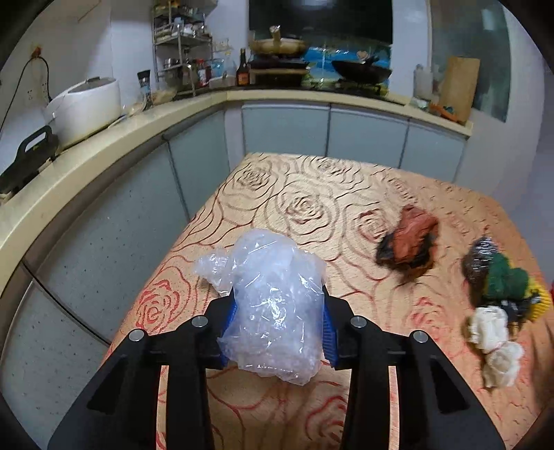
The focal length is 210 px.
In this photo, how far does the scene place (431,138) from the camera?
0.734 m

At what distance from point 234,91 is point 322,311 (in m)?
0.914

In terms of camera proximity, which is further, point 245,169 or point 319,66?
point 319,66

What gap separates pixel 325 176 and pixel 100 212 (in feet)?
1.318

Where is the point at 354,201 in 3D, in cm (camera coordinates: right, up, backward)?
(11.4, 4.3, -30.0)

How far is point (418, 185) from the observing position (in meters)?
0.346

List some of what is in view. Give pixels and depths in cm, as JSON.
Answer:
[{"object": "plastic bag", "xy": [274, 305], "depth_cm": 9.0}]

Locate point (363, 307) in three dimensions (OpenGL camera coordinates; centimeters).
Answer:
(7.9, -7.0, -17.3)

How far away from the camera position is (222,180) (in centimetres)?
87.5

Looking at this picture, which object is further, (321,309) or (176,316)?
(176,316)

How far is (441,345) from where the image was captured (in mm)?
131

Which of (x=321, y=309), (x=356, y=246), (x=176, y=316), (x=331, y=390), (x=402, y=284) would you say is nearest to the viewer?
(x=321, y=309)

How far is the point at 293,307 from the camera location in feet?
0.296

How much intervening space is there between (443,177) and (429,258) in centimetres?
106.5

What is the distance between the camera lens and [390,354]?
0.060m

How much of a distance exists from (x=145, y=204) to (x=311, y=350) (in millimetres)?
453

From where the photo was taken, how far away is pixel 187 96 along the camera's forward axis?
0.786 meters

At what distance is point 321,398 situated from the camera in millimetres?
116
